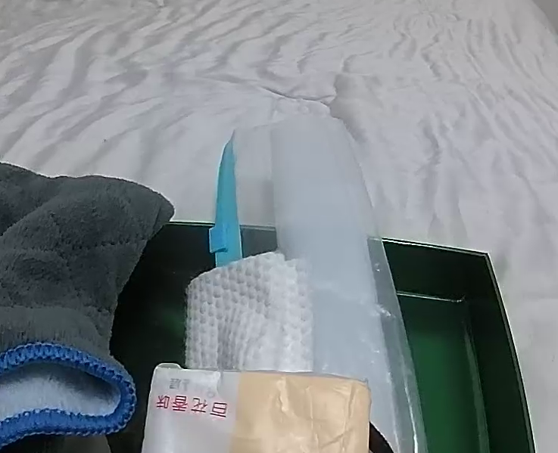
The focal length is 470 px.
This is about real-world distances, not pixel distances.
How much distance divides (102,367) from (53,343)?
1.5 centimetres

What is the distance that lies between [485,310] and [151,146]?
23.7 cm

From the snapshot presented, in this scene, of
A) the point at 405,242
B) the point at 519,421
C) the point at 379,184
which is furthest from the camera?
the point at 379,184

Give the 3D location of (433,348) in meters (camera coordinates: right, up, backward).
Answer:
(0.076, -0.056, -0.216)

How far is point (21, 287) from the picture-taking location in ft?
0.435

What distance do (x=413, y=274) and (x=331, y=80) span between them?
0.858 ft

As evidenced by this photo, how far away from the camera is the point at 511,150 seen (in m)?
0.390

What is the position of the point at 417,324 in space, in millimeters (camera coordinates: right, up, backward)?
(70, -46, -227)

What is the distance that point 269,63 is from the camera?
458 millimetres

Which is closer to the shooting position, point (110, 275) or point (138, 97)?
point (110, 275)

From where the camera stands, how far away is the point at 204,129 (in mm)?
346

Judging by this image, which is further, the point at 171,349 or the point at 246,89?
the point at 246,89

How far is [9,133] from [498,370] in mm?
380

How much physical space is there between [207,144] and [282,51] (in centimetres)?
21.4

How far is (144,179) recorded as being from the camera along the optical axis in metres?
0.291

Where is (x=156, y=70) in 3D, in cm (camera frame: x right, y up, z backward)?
(-11.2, 15.7, -43.3)

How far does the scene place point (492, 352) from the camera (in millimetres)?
201

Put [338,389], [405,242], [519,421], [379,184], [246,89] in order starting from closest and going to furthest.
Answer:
[338,389]
[519,421]
[405,242]
[379,184]
[246,89]

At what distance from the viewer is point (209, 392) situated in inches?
3.74

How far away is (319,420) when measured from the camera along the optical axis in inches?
3.61

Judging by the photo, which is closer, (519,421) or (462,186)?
(519,421)

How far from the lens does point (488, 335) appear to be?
208mm

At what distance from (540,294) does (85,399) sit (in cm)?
24.3
